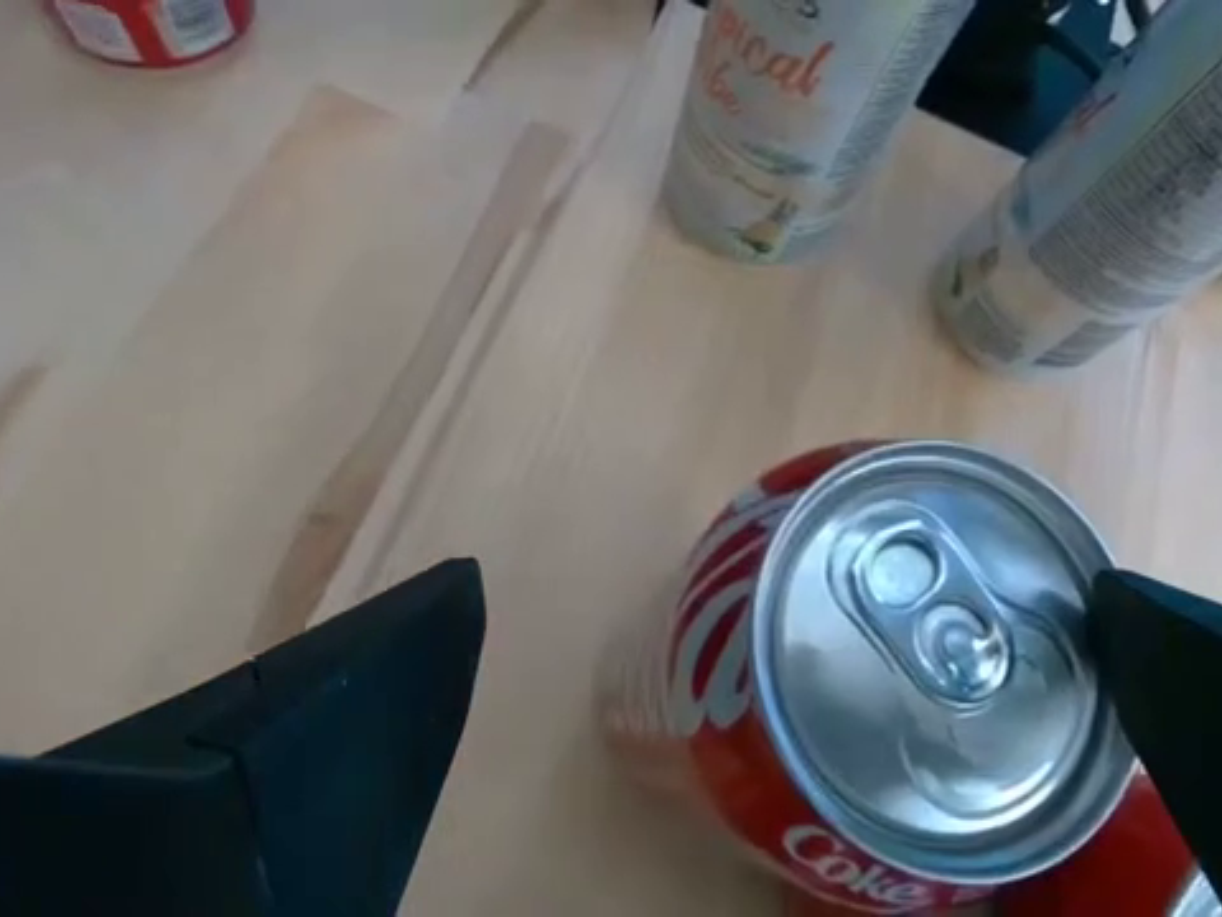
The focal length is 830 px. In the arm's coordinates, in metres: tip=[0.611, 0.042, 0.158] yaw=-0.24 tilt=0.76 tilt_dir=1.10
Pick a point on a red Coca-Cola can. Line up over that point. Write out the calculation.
Red Coca-Cola can: pixel (856, 701)
Where the gripper would land: (804, 595)
Error right in the picture ≈ 0.006 m
Error up in the picture ≈ -0.014 m
Picture right, in the arm's axes = (cos(yaw), sin(yaw)) = (cos(-0.24), sin(-0.24)) = (0.971, -0.238)
Picture up, in the arm's axes = (-sin(yaw), cos(yaw)) = (0.238, 0.971)
Move = error right * picture right + error up * picture up = 0.006 * (0.971, -0.238) + (-0.014) * (0.238, 0.971) = (0.002, -0.015) m
Goal = tip + move = (0.611, 0.042) + (0.002, -0.015) = (0.613, 0.027) m
Distance to move = sqrt(0.002^2 + (-0.015)^2) = 0.015 m
Lined up before moving (within 0.02 m)? 0.015 < 0.02, so yes
